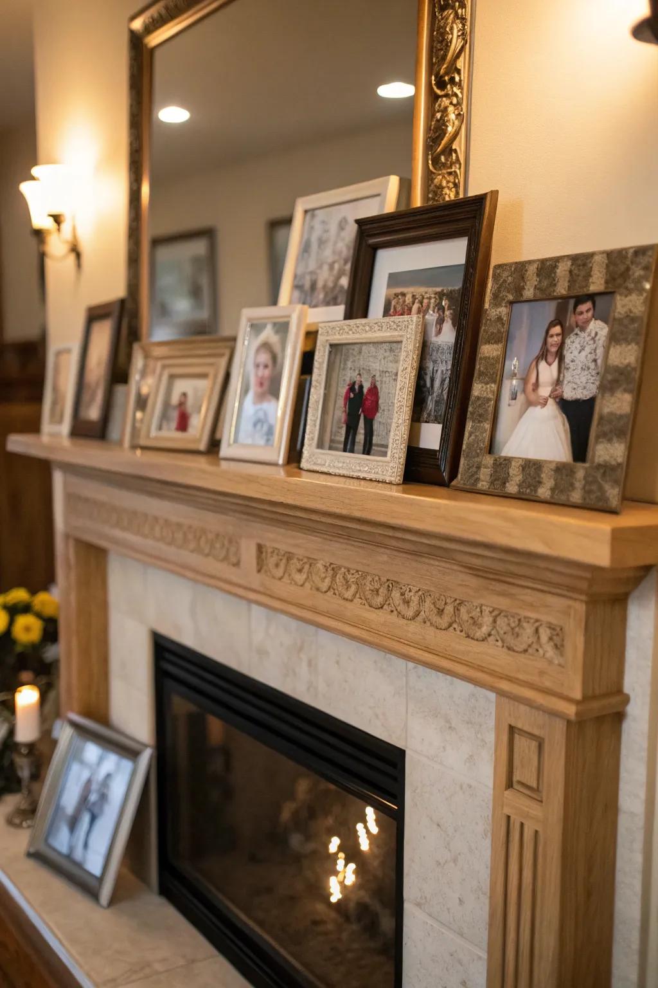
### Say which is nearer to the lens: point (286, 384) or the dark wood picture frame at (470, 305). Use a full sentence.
Of point (286, 384) and the dark wood picture frame at (470, 305), the one in front from the camera's view is the dark wood picture frame at (470, 305).

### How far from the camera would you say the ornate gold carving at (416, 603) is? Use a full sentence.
Judging by eye, the ornate gold carving at (416, 603) is 178 centimeters from the camera.

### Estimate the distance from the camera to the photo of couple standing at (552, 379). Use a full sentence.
The z-distance from the camera to the photo of couple standing at (552, 379) is 164 centimeters.

